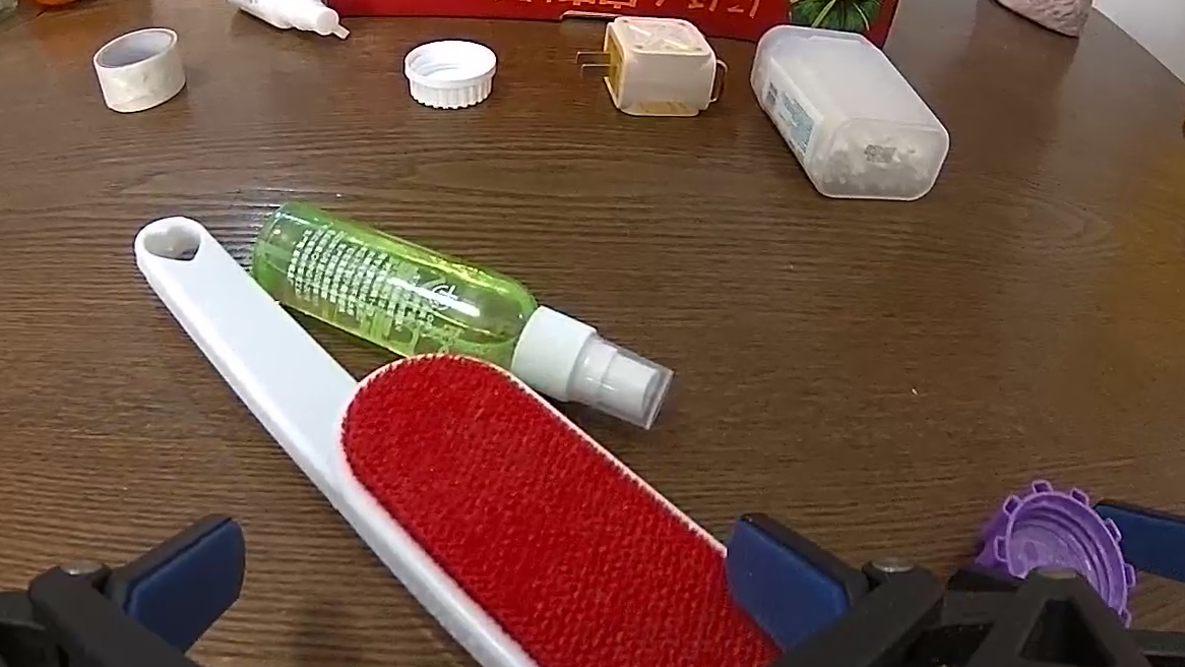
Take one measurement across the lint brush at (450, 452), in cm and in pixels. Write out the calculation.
True size ≈ 5.5 cm
Edges: (365, 542), (518, 381)
Size in pixels = √((518 - 365)² + (542 - 381)²) = 222 px
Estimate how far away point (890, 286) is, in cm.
26.1
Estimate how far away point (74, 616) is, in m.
0.076
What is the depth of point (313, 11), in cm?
37.0
